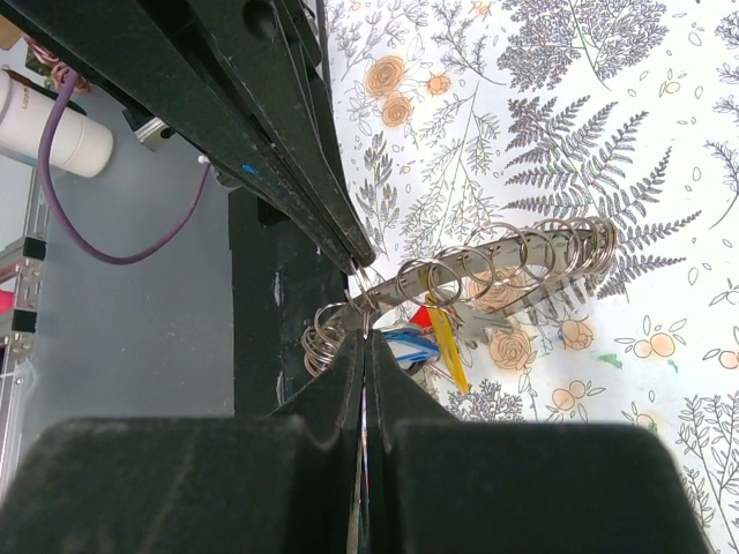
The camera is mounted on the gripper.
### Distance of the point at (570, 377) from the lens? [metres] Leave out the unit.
0.264

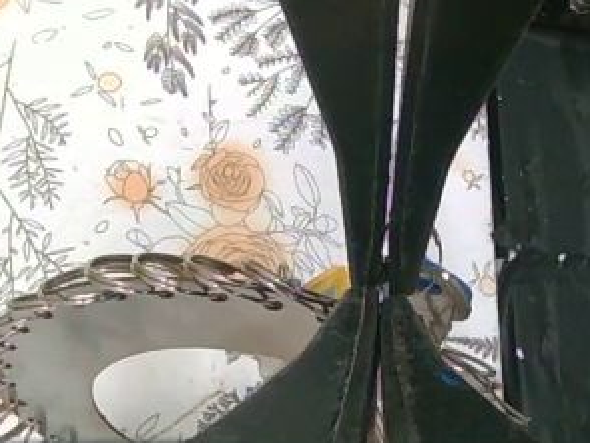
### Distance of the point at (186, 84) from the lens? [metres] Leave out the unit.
0.337

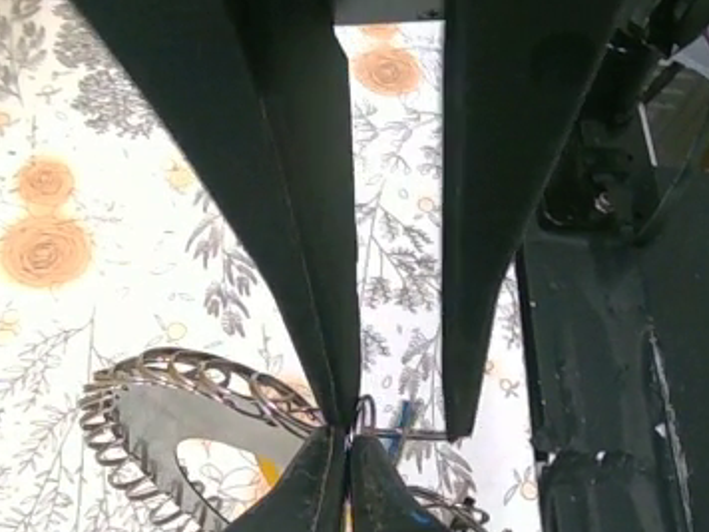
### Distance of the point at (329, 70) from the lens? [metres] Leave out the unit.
0.140

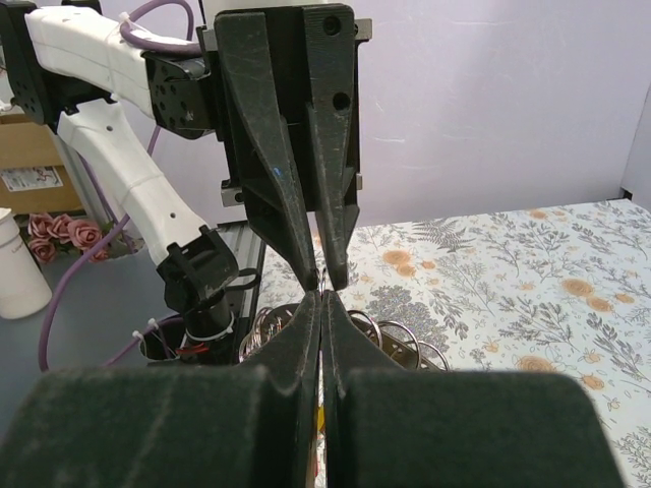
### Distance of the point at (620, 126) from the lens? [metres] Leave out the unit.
0.759

